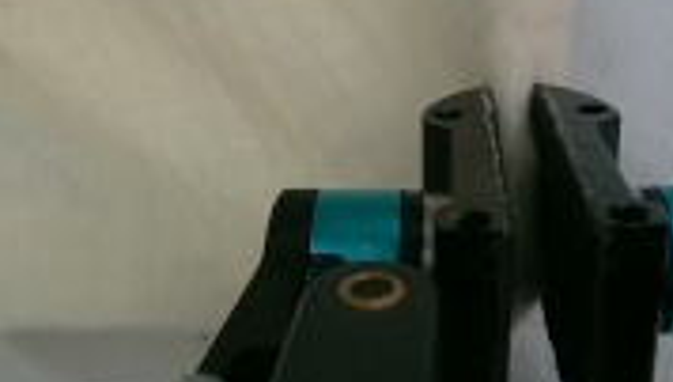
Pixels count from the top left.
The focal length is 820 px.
1. Where along the depth axis is pixel (289, 353), counting from the camera? Use a full sentence.
The distance from the camera to pixel (289, 353) is 6.4 centimeters.
2. Where along the depth axis is pixel (247, 353), counting from the camera? Use a full sentence.
The distance from the camera to pixel (247, 353) is 7.3 centimeters.
3. Where along the depth axis is pixel (47, 160), counting from the camera? Use a full sentence.
The distance from the camera to pixel (47, 160) is 10.9 centimeters.
4. Where along the depth axis is pixel (240, 81), counting from the camera? Use a full sentence.
The distance from the camera to pixel (240, 81) is 10.9 centimeters.
5. Where along the depth axis is pixel (206, 85), counting from the camera? Use a full sentence.
The distance from the camera to pixel (206, 85) is 11.0 centimeters.
6. Where along the depth axis is pixel (470, 376), counting from the camera? Use a full sentence.
The distance from the camera to pixel (470, 376) is 7.7 centimeters.
7. If I drew a straight line from pixel (47, 160) to pixel (247, 353), how long would it be? Use a full sentence.
Measured in 3D, the distance from pixel (47, 160) to pixel (247, 353) is 5.0 centimeters.
8. So how far away from us is pixel (553, 209) in this picture? Use a full sentence.
From the viewpoint of this photo, pixel (553, 209) is 8.7 centimeters away.
